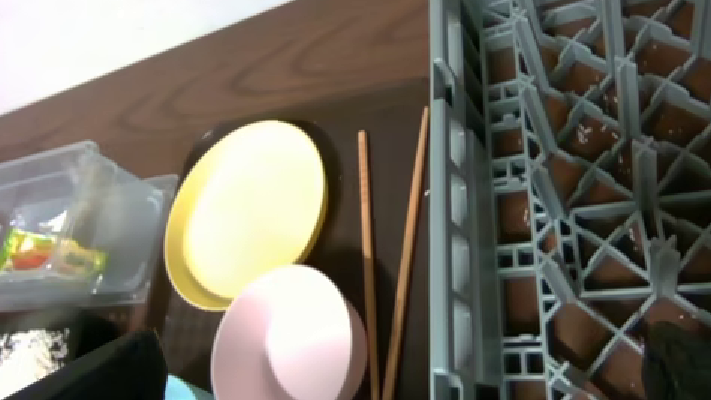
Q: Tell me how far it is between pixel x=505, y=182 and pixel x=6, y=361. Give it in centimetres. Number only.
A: 58.3
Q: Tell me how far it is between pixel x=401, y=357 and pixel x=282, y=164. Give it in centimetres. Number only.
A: 22.5
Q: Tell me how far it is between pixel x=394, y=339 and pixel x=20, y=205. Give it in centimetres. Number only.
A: 55.6
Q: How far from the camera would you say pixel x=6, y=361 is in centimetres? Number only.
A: 57.7
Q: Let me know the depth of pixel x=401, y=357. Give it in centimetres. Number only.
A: 34.7
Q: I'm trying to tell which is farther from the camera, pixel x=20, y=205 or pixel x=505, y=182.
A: pixel x=20, y=205
